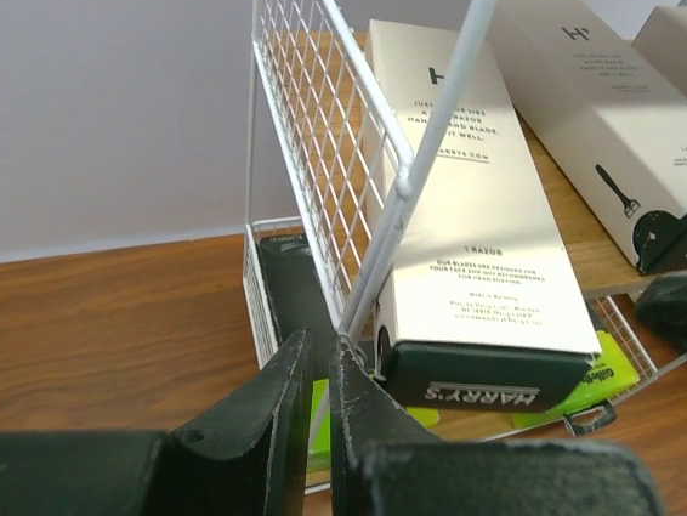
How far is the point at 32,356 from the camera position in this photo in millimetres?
370

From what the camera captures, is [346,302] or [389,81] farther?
[389,81]

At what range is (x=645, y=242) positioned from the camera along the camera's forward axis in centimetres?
18.2

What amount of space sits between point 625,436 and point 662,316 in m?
0.37

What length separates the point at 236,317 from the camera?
423 millimetres

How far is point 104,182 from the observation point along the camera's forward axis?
39.8 centimetres

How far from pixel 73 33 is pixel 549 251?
12.49 inches

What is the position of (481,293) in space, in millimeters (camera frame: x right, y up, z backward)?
(37, -9, -126)

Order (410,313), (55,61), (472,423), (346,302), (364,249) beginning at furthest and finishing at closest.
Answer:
(472,423), (55,61), (364,249), (346,302), (410,313)

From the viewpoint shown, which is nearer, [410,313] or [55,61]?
[410,313]

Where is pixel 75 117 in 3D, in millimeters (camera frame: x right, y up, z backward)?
(-195, 103, -346)

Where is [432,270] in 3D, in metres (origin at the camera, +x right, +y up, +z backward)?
(0.024, -0.003, -0.128)

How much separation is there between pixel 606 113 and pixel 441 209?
106 mm

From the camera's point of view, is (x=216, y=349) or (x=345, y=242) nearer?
(x=345, y=242)

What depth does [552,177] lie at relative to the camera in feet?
0.72

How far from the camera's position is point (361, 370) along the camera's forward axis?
0.11 m

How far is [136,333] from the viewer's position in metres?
0.40

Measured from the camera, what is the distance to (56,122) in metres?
0.34

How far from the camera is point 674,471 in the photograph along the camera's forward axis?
16.10 inches

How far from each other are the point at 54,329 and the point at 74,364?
0.04m

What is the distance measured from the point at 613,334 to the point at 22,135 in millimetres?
497

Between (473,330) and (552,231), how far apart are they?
50 mm

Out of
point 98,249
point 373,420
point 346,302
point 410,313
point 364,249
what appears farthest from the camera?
point 98,249
